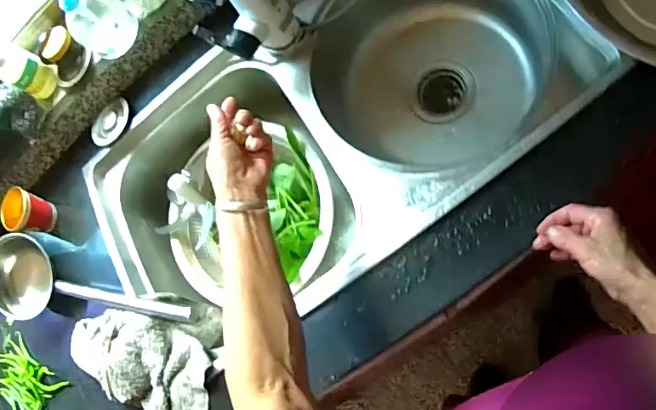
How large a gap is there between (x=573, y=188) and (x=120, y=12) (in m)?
0.69

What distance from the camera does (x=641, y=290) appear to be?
1.358 feet

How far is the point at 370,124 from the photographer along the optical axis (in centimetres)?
83.6

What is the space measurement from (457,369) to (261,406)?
3.426 ft

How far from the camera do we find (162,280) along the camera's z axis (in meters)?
0.79

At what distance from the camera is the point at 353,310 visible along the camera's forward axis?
61.7 centimetres

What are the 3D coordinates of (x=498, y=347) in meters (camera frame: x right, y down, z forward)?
(0.441, 0.386, 1.298)

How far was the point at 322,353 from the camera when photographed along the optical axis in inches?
24.34

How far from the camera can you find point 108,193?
81.0 cm

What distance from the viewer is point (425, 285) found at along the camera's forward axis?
23.17 inches

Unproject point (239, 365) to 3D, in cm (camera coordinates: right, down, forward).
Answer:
(-7.9, 13.7, 42.8)

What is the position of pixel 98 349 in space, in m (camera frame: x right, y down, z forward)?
(-0.335, 0.210, 0.680)

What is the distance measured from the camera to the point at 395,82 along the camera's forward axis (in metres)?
0.84

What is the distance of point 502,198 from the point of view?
0.58 m
